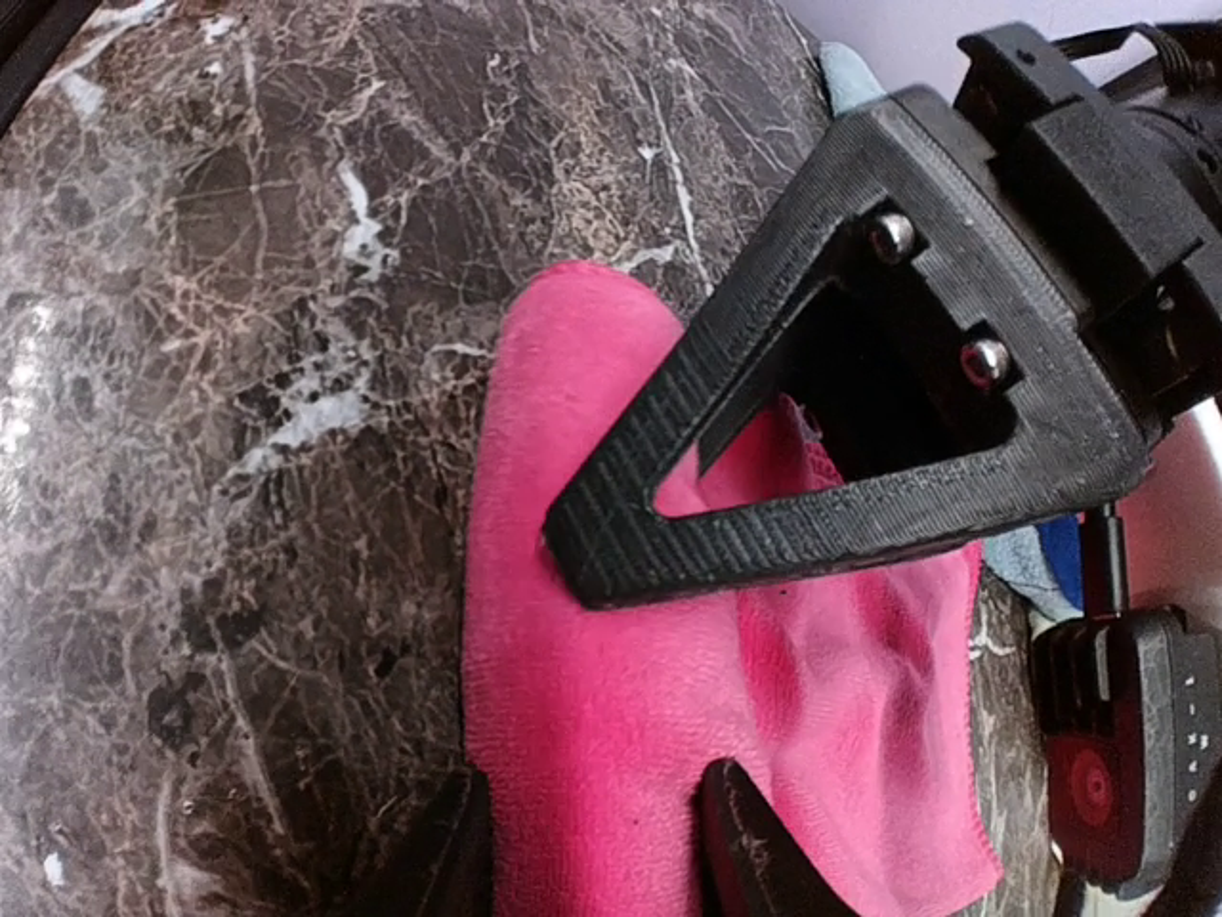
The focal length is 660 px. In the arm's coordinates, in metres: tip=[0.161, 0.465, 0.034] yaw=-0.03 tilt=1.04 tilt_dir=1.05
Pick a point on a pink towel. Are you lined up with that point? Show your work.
Pink towel: pixel (829, 682)
Going straight down, the gripper lands at: (595, 792)
Offset right in the image ~ 0.074 m
Offset up in the image ~ 0.018 m
Image right, in the arm's axes = (cos(yaw), sin(yaw)) = (cos(-0.03), sin(-0.03)) = (1.000, -0.030)
Image up, in the arm's axes = (-sin(yaw), cos(yaw)) = (0.030, 1.000)
Move = offset right * image right + offset up * image up = 0.074 * (1.000, -0.030) + 0.018 * (0.030, 1.000) = (0.075, 0.016) m
Goal = tip + move = (0.161, 0.465) + (0.075, 0.016) = (0.236, 0.481) m
Distance to move = sqrt(0.075**2 + 0.016**2) = 0.077 m
Lined up (within 0.02 m)? 0.077 >= 0.02, so no
